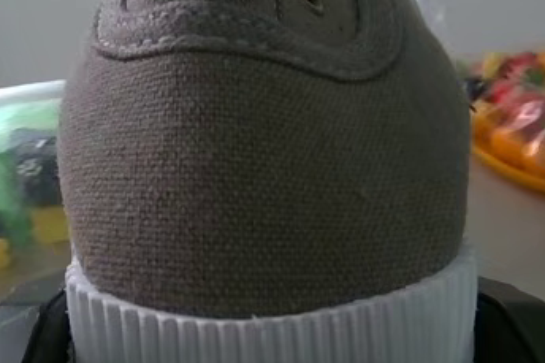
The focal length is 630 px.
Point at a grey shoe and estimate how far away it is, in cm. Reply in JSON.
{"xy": [263, 143], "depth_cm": 6.4}
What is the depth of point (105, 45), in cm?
7.2
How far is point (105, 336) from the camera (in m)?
0.069
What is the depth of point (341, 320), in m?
0.063
